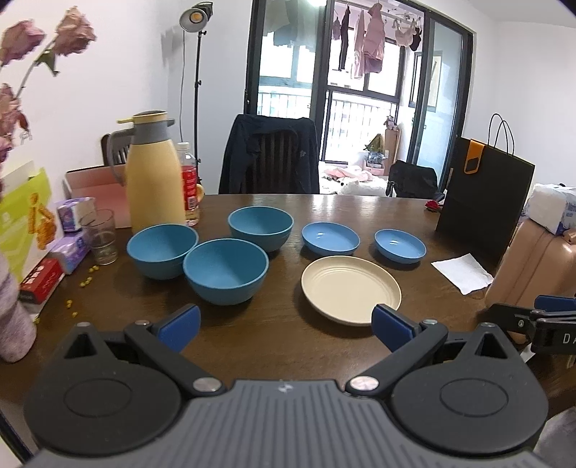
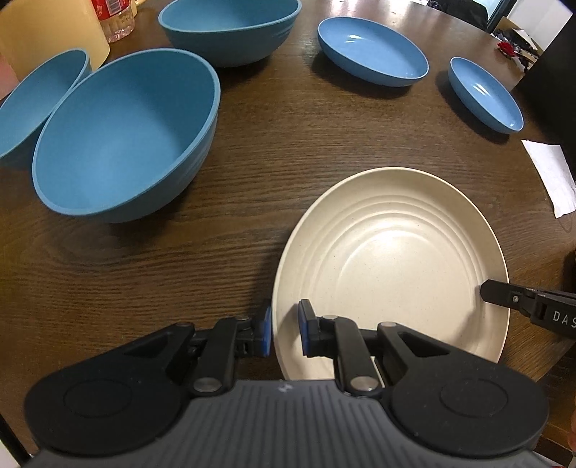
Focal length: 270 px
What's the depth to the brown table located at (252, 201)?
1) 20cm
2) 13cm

1

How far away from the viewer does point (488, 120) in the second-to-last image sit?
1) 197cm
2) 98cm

1

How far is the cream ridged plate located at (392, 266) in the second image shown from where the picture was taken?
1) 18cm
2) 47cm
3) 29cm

1

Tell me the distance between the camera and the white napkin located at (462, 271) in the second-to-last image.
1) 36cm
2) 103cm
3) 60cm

3

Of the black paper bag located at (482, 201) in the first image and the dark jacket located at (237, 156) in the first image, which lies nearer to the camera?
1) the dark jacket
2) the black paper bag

2

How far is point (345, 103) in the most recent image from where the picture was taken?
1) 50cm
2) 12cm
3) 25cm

3

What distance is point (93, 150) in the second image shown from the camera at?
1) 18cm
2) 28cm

1

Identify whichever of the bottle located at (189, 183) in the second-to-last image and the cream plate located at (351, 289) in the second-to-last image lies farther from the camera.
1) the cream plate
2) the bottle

2

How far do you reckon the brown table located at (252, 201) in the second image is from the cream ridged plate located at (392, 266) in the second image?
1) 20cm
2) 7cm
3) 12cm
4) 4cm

3

